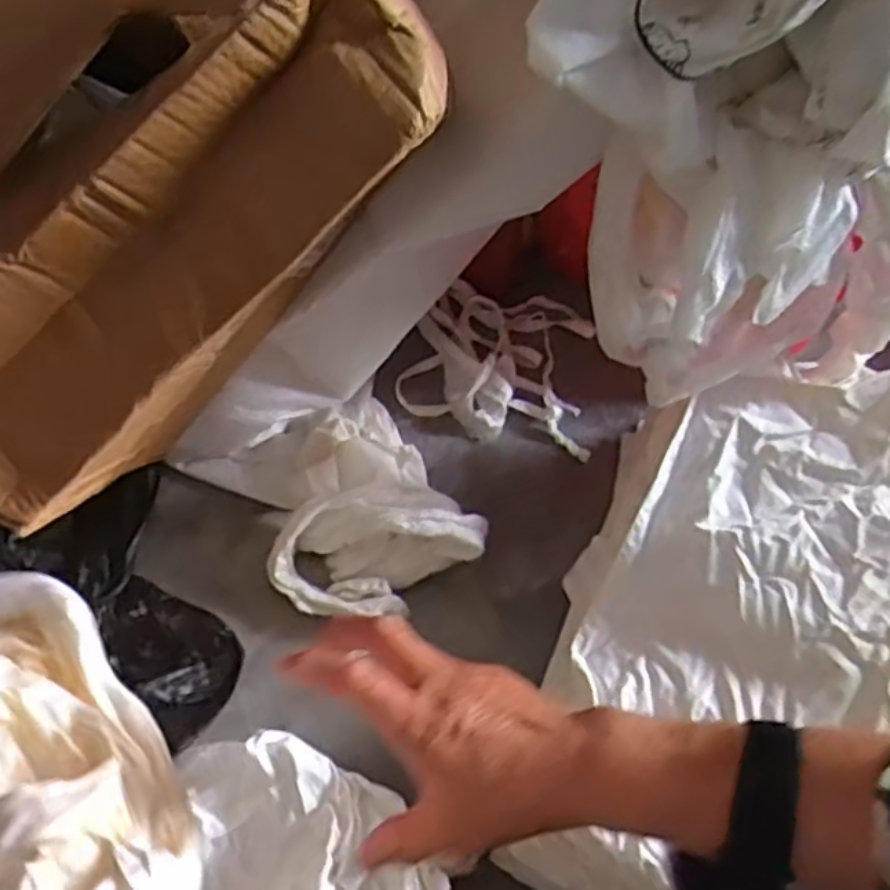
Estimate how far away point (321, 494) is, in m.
0.647
